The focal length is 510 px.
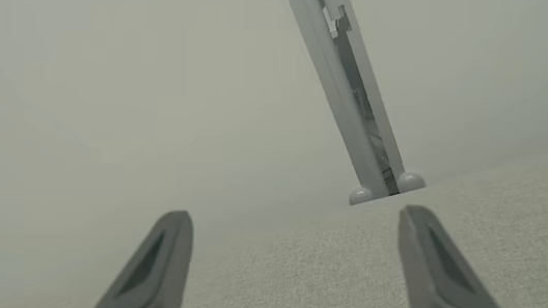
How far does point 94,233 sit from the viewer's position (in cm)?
89.5

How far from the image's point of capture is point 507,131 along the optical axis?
27.32 inches

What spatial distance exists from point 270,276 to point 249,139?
0.381 metres

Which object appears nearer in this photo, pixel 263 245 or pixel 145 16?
pixel 263 245

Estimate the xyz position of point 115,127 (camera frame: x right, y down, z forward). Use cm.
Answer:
(-24.4, -4.0, 79.7)

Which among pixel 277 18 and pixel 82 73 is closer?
pixel 277 18

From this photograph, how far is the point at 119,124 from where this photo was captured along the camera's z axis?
794mm

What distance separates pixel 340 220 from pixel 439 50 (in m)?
0.324

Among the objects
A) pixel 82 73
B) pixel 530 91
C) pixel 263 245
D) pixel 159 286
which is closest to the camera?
pixel 159 286

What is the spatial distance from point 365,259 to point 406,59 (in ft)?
1.266

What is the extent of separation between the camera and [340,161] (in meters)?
0.758

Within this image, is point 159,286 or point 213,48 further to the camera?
point 213,48

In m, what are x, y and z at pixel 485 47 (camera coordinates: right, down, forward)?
(0.271, -0.137, 0.654)

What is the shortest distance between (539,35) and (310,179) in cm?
36.4

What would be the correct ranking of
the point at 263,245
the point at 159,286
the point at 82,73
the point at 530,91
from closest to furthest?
the point at 159,286 < the point at 263,245 < the point at 530,91 < the point at 82,73

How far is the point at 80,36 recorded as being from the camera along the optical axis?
74.4cm

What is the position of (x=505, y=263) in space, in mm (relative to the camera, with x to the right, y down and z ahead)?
(144, 69, 310)

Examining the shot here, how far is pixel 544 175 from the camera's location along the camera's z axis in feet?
1.288

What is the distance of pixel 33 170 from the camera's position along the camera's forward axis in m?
0.858

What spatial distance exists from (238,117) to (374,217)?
1.185 feet

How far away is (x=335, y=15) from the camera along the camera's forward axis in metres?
0.679

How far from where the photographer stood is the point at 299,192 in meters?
0.792

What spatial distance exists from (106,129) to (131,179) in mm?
91
